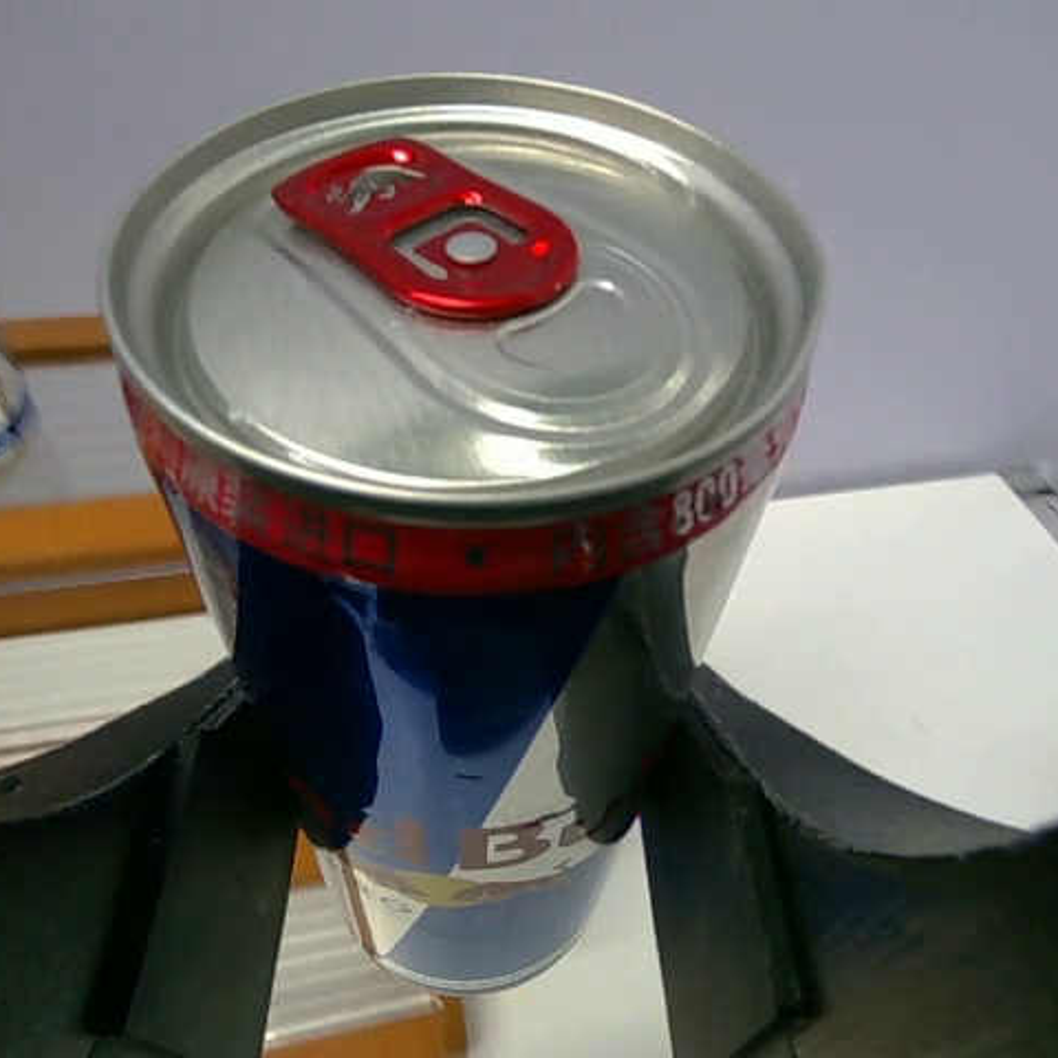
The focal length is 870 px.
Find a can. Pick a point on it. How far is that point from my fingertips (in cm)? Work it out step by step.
Where the fingertips would meet: pixel (480, 637), depth ≈ 14.9 cm
Can: pixel (461, 340), depth ≈ 6.6 cm
Ahead = object depth - fingertip depth = 6.6 - 14.9 = -8.3 cm
Right of the fingertips ≈ 0.2 cm
Down from the fingertips ≈ -3.3 cm
Straight-line distance = √(ahead² + right² + down²) = √((-8.3)² + 0.2² + (-3.3)²) = 8.9 cm
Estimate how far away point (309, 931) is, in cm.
43.0
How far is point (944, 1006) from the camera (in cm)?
4.8
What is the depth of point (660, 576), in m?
0.068
